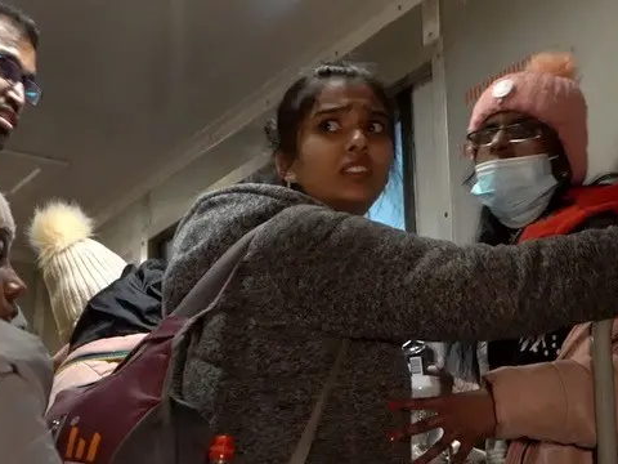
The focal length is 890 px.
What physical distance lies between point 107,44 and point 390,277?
1.90 metres

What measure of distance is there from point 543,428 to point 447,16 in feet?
4.64

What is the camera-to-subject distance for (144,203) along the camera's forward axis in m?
3.70

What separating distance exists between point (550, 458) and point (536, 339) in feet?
0.97

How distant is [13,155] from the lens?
3.36 meters

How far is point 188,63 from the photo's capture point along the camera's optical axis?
2.74m

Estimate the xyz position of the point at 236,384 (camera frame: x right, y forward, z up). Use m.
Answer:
(-0.08, 0.99, -0.17)

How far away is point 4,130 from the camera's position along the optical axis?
185cm

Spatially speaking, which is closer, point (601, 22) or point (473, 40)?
point (601, 22)

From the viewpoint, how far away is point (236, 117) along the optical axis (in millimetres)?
3068

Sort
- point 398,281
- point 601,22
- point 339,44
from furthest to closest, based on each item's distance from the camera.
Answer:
point 339,44 > point 601,22 > point 398,281

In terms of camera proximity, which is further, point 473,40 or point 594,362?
point 473,40

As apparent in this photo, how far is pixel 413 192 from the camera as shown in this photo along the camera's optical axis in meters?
2.43

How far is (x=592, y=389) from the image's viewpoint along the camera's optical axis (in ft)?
3.49

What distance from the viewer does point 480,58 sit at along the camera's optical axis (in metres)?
2.12

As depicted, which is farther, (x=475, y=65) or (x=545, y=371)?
(x=475, y=65)

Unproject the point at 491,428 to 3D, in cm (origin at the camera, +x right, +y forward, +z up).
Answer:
(21, 106, -23)

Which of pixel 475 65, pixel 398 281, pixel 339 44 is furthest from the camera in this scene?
pixel 339 44

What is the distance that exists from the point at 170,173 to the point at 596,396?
8.76 ft

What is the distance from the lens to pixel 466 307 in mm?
926

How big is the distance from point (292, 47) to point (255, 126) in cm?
39

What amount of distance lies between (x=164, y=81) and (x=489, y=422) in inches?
80.0

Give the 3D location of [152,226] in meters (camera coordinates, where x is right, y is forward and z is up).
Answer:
(-0.64, 3.62, 0.02)
